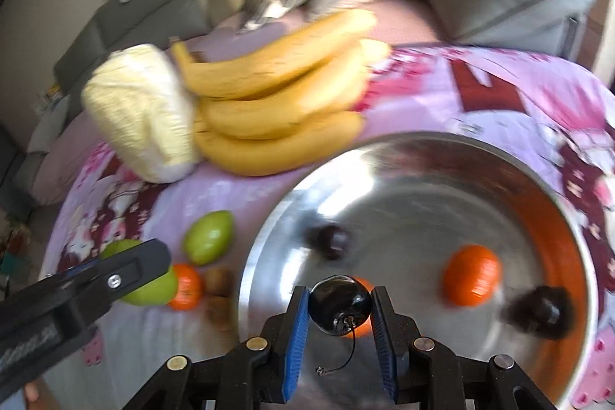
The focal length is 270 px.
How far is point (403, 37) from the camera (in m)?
0.329
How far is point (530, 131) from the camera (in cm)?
19.5
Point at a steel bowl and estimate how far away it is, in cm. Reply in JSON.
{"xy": [419, 160], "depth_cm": 18.7}
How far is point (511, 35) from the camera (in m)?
0.257
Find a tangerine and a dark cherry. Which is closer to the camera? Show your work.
Tangerine: pixel (186, 286), depth ≈ 18.3 cm
Dark cherry: pixel (341, 304), depth ≈ 10.7 cm
Compare the depths: 10.7 < 18.3
Answer: dark cherry
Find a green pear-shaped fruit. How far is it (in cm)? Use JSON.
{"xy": [209, 237], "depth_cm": 19.3}
